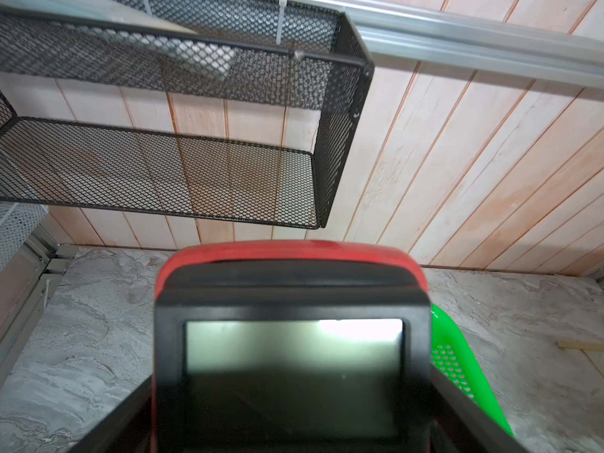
delta depth the surface at x=480, y=18 vs the surface at x=187, y=38? Round it.
12 centimeters.
Estimate the camera's range to the surface at x=286, y=117. Round it.
32 centimeters.
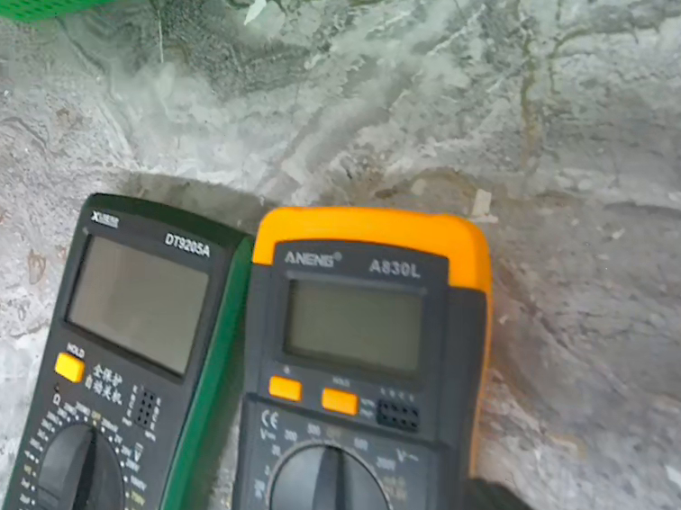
Estimate the camera's range to the surface at x=582, y=228. Round it.
20 centimeters.
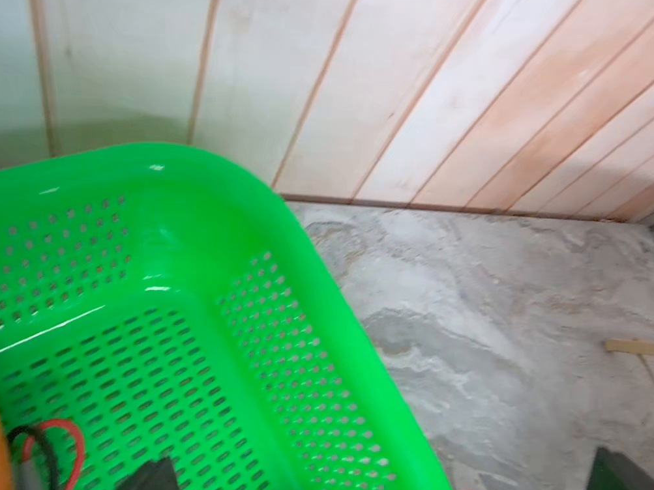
Estimate the camera's range to the surface at x=276, y=298. Round it.
25 centimeters.
